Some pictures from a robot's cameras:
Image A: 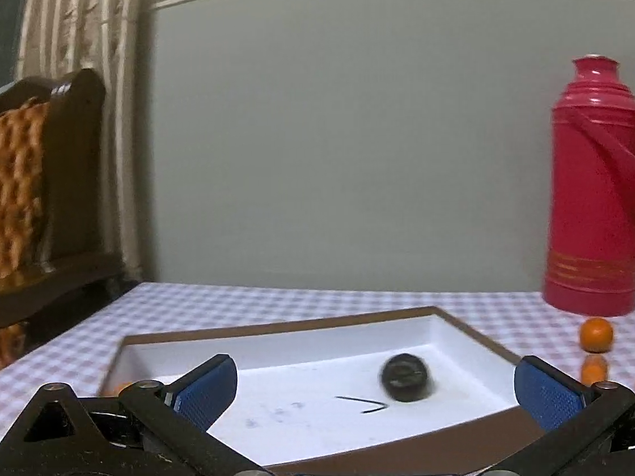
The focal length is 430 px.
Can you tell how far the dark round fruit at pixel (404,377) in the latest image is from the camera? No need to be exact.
Approximately 344 mm.
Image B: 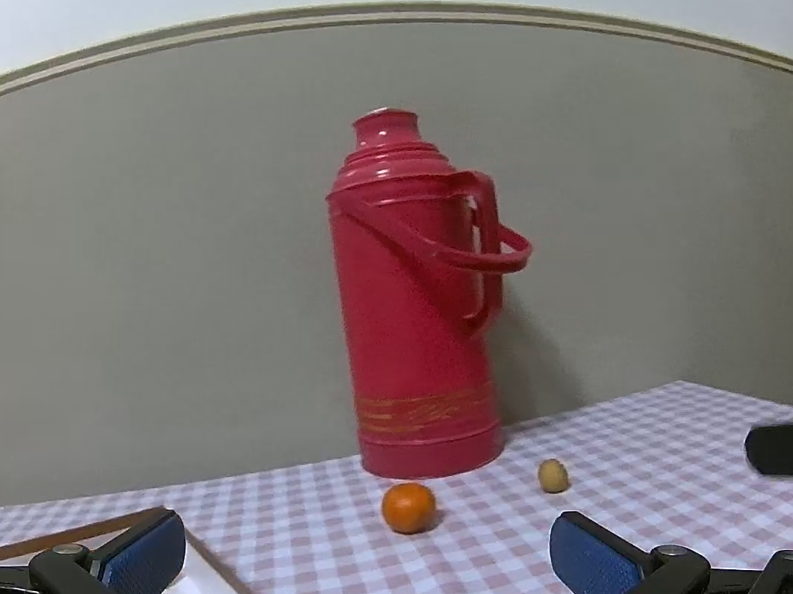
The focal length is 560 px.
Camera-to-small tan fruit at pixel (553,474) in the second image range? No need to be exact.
Approximately 442 mm.
